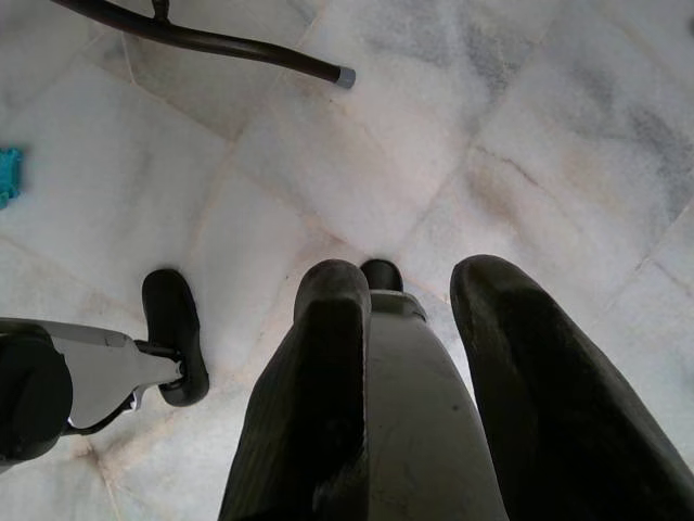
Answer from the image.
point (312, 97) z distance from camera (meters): 0.60
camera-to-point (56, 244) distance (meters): 0.64
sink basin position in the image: not in frame
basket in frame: no
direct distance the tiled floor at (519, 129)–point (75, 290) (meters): 0.67
